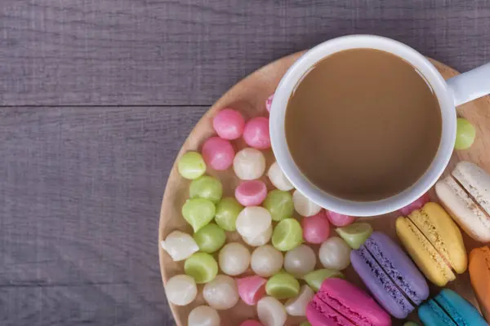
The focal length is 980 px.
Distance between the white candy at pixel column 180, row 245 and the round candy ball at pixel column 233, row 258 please 2.9 cm.
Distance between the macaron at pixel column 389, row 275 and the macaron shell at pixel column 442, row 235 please 3.3 cm.
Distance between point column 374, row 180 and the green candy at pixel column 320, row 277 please 6.1 cm.
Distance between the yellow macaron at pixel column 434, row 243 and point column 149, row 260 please 15.9 cm.
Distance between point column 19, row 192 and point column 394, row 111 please 21.7 cm.
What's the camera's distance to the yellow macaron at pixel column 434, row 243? 49.6 cm.
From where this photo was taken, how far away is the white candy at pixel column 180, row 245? 50.7 cm.
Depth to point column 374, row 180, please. 48.3 cm.
